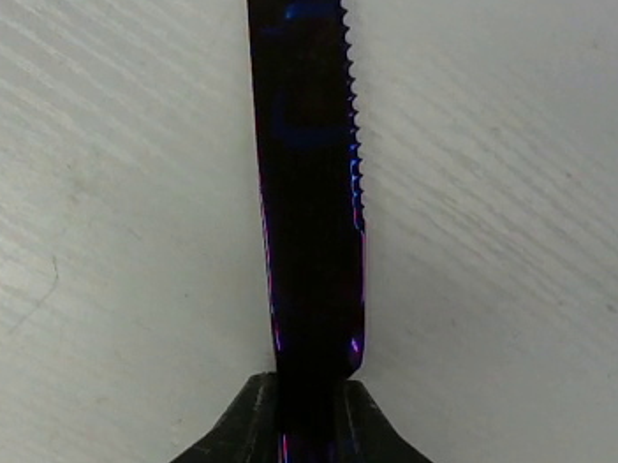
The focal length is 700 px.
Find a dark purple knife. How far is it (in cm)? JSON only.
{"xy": [298, 30], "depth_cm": 12.5}
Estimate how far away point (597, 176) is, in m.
0.14
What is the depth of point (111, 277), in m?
0.14
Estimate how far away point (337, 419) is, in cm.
12.4
